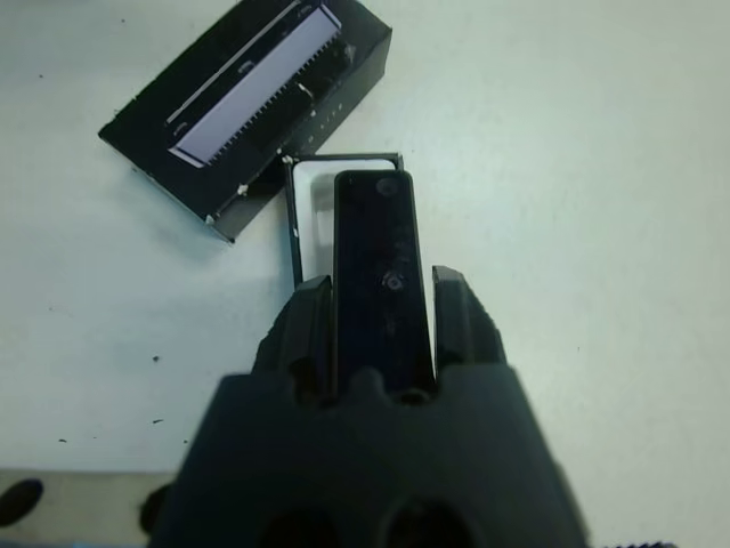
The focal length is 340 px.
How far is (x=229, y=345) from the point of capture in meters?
0.145

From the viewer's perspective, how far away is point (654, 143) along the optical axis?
0.186 m

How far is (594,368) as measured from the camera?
0.549 ft

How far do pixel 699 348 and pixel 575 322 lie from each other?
7.5 centimetres

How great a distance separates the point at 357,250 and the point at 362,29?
0.337ft

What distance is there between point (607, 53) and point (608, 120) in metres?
0.043

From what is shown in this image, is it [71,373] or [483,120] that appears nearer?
[71,373]

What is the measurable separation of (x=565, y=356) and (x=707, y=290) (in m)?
0.095

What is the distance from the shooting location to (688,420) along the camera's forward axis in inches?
6.74

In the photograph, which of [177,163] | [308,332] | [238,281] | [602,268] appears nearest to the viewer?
[308,332]

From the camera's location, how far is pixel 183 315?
0.144 meters

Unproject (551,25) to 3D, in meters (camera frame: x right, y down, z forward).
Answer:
(0.098, -0.150, 0.186)

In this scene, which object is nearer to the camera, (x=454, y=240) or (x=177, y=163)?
(x=177, y=163)

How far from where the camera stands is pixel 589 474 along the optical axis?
0.529ft

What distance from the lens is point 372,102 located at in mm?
167

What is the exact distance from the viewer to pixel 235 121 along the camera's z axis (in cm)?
13.1

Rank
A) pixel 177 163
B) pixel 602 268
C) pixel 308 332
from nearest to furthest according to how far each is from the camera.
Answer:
pixel 308 332
pixel 177 163
pixel 602 268

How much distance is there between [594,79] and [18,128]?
0.287 metres

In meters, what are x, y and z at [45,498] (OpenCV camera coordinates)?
(-0.130, 0.080, 0.127)

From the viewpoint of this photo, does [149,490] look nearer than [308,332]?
No

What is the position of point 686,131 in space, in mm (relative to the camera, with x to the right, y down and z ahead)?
(179, -93, 190)

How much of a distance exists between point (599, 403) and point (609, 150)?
0.134 metres

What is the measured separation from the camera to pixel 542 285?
16.8 centimetres
